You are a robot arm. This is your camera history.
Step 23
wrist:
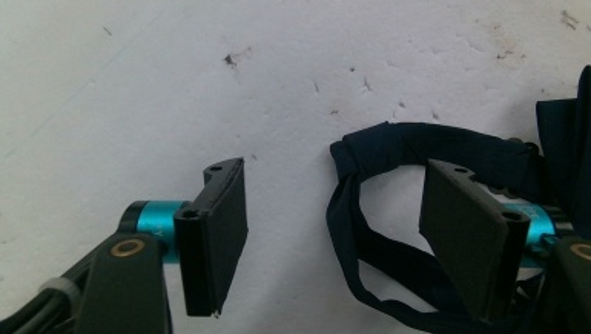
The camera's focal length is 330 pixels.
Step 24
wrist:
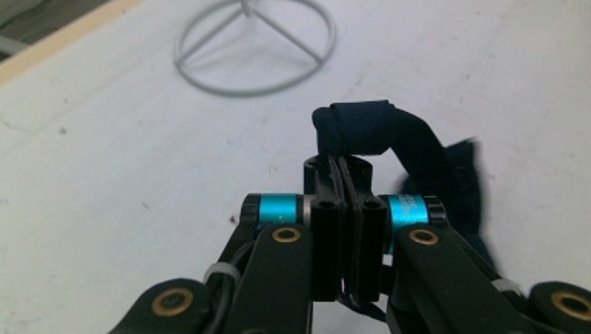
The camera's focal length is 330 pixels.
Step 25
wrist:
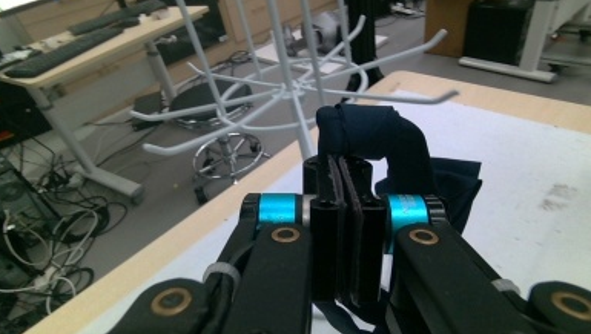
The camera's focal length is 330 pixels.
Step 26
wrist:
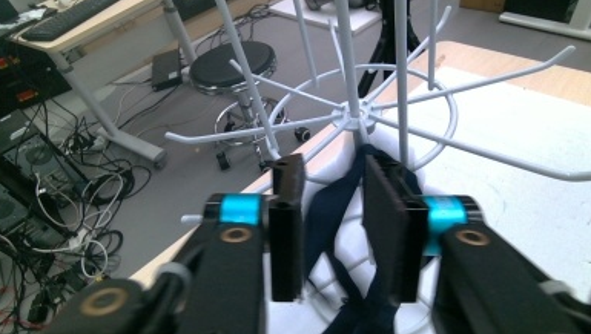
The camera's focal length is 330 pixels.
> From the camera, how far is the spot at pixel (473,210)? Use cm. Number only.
7.9
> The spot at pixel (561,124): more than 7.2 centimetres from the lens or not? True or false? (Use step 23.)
True
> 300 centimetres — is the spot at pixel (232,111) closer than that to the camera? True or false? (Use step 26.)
True
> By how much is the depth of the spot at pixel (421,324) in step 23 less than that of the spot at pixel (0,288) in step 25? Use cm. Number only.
106.7
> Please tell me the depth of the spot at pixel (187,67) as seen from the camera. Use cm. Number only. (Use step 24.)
27.5
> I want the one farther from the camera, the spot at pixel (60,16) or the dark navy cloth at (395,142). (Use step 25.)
spot at pixel (60,16)
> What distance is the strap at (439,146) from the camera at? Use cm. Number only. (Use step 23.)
11.4
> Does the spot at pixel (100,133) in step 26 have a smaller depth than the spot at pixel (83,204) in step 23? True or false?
False
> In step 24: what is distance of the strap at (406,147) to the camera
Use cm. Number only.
10.7
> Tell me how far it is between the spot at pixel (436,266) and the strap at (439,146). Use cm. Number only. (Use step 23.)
4.0
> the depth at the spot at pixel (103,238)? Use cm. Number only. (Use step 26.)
132.9
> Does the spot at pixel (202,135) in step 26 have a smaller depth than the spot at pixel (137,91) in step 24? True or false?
False
